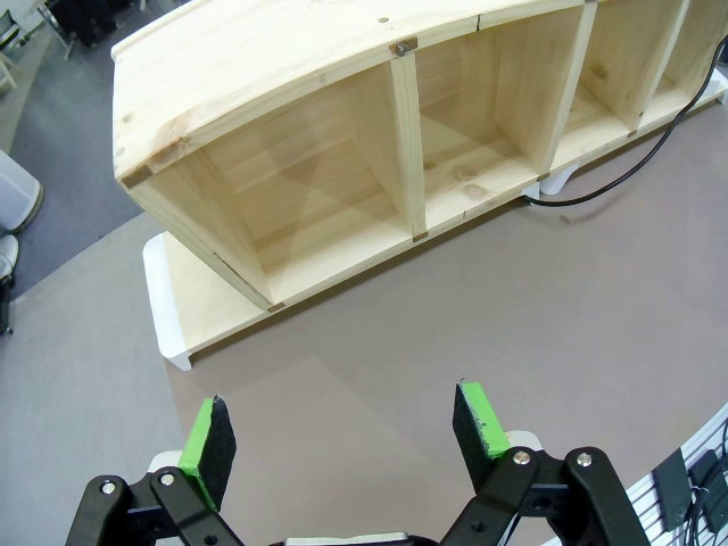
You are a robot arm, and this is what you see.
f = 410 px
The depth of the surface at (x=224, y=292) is 51.9 cm.
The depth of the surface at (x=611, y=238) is 50.9 cm.
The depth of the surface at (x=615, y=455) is 40.6 cm.
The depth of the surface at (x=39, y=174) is 153.8 cm.
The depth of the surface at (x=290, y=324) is 53.9 cm.
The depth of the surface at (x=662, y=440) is 39.7 cm.
